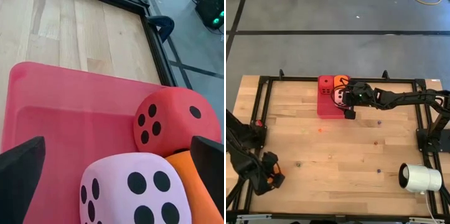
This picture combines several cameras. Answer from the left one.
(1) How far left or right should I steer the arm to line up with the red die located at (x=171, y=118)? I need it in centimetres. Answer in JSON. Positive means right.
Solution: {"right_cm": 7.0}
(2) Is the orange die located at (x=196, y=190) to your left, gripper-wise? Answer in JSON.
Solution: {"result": false}
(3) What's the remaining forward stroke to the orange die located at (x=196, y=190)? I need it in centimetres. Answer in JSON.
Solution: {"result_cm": 5.9}
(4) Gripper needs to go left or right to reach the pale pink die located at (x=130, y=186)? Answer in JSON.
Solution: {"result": "right"}
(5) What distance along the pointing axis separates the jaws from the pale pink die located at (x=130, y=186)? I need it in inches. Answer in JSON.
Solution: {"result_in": 1.4}
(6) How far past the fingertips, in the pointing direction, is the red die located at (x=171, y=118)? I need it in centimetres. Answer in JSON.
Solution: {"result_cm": 11.9}
